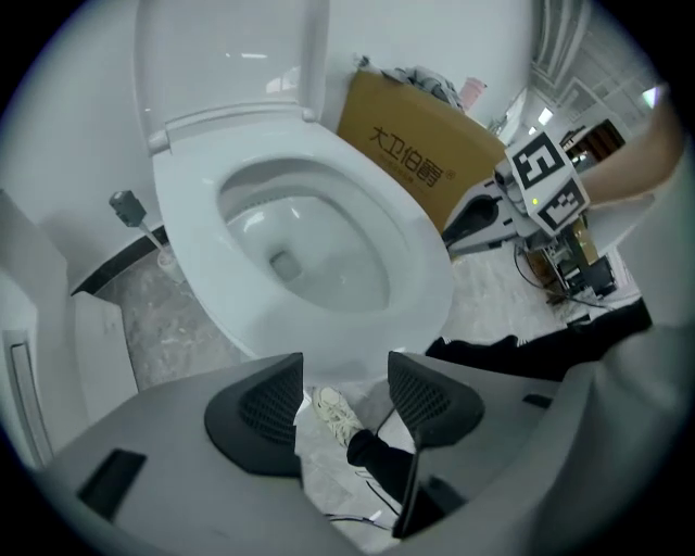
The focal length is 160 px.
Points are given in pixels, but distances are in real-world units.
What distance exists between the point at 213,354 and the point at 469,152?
1.013 m

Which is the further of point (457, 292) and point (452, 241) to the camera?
point (457, 292)

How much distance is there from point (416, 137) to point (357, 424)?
3.092 ft

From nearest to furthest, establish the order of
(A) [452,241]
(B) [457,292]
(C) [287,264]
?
1. (A) [452,241]
2. (C) [287,264]
3. (B) [457,292]

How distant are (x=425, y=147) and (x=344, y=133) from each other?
16.35 inches

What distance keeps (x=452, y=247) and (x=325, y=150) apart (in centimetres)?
25.2

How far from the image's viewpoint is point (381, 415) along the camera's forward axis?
0.463 meters

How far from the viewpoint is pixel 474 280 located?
98.6 cm

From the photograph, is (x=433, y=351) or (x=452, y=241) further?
(x=433, y=351)

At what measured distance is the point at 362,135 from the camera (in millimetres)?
583

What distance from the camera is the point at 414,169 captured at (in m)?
0.519

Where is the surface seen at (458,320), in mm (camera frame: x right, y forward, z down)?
(621, 791, 252)

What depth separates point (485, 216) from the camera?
0.202m

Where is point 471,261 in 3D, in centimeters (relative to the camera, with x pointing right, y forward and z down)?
(96.3, 108.5, -11.3)

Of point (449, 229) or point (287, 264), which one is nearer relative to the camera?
point (449, 229)

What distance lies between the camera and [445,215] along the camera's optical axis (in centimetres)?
52.2

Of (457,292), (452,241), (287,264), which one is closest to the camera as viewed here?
(452,241)

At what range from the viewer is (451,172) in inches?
17.03

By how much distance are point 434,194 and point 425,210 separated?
71mm

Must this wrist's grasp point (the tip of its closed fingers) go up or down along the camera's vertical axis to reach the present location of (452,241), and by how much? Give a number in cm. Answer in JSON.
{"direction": "up", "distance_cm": 10.6}

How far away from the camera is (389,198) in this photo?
26.0 cm

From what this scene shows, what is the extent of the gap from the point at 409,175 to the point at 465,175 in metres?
0.204

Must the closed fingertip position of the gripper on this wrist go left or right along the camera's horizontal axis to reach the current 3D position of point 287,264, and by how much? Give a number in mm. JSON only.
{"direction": "left", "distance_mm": 178}

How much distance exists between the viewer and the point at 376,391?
1.628 feet

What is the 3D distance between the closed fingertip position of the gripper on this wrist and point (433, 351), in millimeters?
528

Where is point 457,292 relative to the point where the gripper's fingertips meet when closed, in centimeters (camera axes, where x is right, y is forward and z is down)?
(66.5, 77.4, 5.0)

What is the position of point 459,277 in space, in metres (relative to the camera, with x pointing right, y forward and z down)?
(0.742, 0.954, 0.012)
